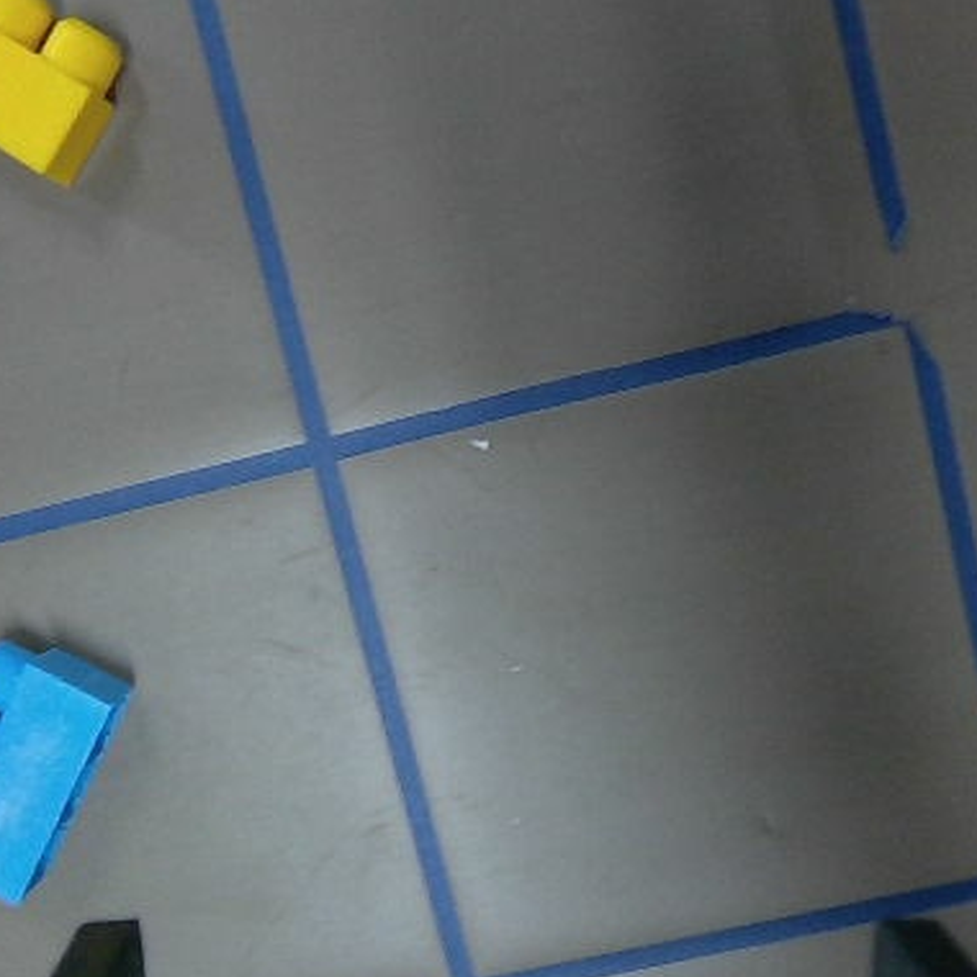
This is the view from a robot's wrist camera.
If the camera wanted to lean toward the blue block @ 19,754, which way would it lean, left or right?
Answer: left
If an object at the centre and the yellow block @ 37,104 were listed from left to right, would the yellow block @ 37,104 be listed before or after the centre object?
Answer: before
